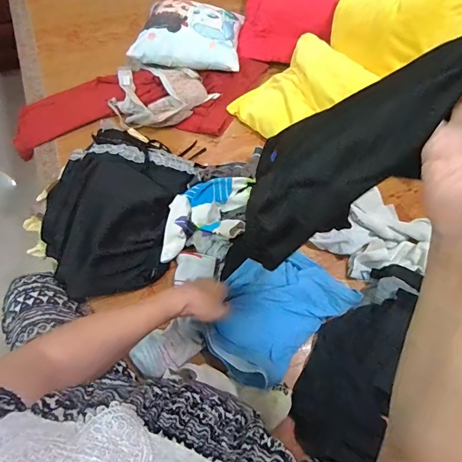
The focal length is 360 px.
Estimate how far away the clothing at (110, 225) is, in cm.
76.8
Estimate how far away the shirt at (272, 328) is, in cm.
67.5
